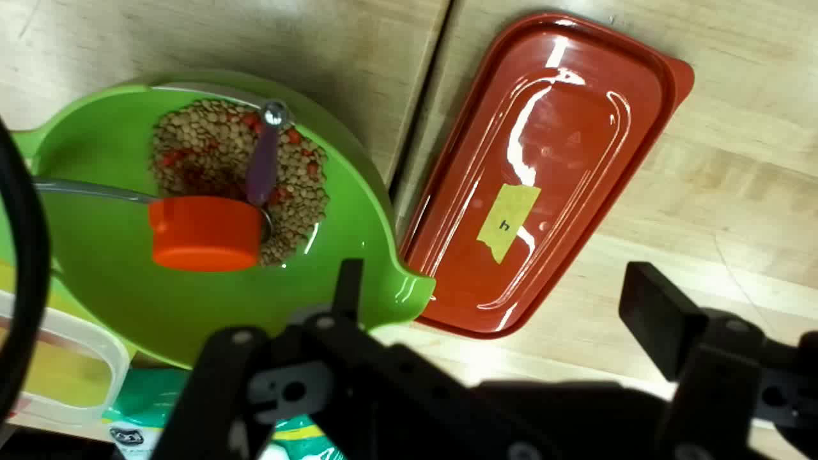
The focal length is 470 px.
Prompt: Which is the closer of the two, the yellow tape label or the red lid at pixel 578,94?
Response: The red lid is closer to the camera.

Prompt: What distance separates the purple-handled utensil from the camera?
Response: The purple-handled utensil sits about 24.6 centimeters away.

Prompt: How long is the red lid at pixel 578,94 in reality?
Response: It's 23.4 centimeters long.

